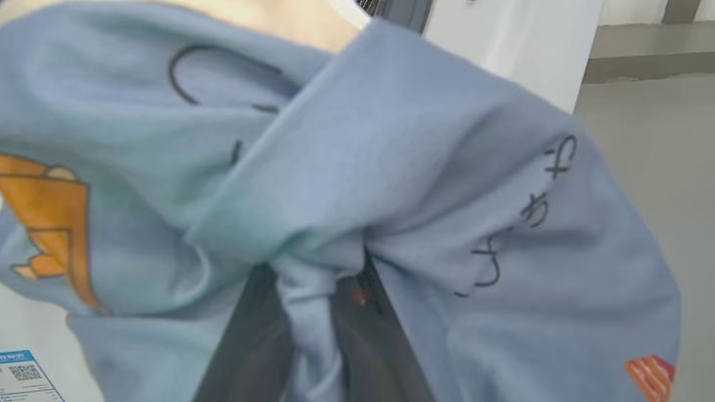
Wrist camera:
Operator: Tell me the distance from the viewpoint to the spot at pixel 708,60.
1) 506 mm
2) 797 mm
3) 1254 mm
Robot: 3
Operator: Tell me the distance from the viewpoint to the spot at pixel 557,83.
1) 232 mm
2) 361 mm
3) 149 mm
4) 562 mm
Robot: 2
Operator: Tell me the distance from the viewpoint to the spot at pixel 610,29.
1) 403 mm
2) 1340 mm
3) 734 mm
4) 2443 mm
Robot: 2
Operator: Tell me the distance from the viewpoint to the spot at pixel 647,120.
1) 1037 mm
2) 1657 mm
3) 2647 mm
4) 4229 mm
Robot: 1
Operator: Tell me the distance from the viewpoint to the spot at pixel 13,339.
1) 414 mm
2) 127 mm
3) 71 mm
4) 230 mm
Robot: 1
